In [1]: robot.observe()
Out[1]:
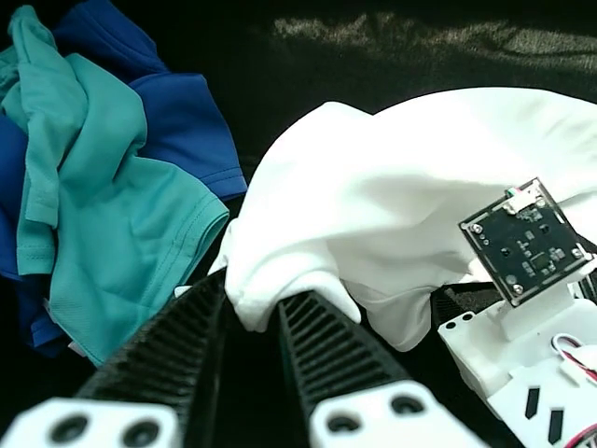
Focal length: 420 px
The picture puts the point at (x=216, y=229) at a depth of 29 cm.
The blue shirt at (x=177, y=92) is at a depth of 28 cm.
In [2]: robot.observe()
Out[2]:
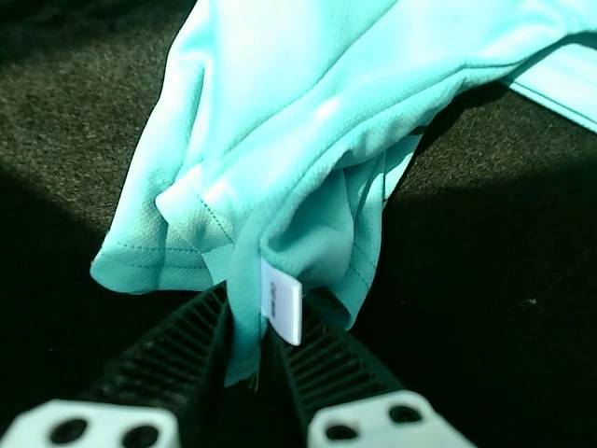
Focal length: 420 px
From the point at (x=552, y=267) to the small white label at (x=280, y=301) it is 14 cm.
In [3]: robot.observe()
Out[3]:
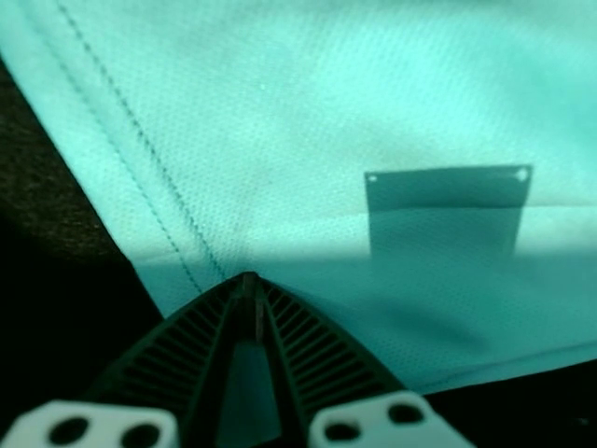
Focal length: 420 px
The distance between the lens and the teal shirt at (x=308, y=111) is 11 cm.
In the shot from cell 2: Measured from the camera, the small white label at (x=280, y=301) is 11 cm away.
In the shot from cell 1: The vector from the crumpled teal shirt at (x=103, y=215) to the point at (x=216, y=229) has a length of 7 cm.
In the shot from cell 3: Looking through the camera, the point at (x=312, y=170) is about 12 cm away.
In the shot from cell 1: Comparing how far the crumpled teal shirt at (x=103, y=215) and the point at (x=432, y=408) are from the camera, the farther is the crumpled teal shirt at (x=103, y=215).
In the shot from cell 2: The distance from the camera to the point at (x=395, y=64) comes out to 13 cm.
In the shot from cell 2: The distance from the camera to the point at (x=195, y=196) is 14 cm.
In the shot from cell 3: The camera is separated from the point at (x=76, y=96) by 11 cm.
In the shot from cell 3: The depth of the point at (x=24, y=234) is 12 cm.
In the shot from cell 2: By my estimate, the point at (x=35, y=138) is 16 cm from the camera.
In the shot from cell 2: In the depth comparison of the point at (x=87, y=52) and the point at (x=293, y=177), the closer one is the point at (x=293, y=177).
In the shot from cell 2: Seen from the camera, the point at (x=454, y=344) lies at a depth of 19 cm.
